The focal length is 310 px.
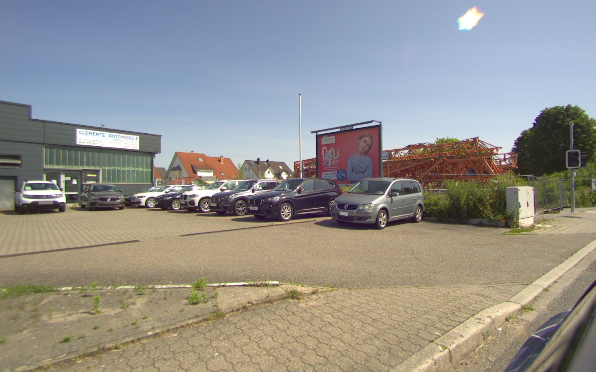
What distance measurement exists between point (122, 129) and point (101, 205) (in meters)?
8.20

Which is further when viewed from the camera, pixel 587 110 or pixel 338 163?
pixel 587 110

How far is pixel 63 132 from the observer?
2006 cm

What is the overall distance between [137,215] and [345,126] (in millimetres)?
10367

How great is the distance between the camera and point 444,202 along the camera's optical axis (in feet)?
40.0

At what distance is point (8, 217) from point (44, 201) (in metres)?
2.37

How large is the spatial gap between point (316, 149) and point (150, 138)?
14.8m

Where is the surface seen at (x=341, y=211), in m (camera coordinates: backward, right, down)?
(-9.98, 1.55, 0.90)

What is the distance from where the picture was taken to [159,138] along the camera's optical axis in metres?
24.8

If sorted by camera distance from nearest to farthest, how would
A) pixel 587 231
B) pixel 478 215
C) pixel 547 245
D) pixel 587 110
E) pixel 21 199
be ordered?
1. pixel 547 245
2. pixel 587 231
3. pixel 478 215
4. pixel 21 199
5. pixel 587 110

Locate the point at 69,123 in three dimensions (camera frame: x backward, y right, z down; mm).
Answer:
(-20295, -14792, -3760)

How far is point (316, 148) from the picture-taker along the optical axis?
16624 millimetres

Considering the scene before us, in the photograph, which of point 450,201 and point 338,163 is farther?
point 338,163

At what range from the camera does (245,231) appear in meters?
8.55

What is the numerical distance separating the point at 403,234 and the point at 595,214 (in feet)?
42.0

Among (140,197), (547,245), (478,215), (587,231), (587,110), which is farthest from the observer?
(587,110)

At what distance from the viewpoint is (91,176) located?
24.7m

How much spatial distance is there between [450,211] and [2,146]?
24.1 m

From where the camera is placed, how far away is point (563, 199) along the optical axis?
19.5 m

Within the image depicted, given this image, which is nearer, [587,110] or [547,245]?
[547,245]

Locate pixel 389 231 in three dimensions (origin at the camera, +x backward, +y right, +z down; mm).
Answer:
(-9311, 2869, 1422)

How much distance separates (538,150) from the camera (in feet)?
183

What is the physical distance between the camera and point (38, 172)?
1917cm
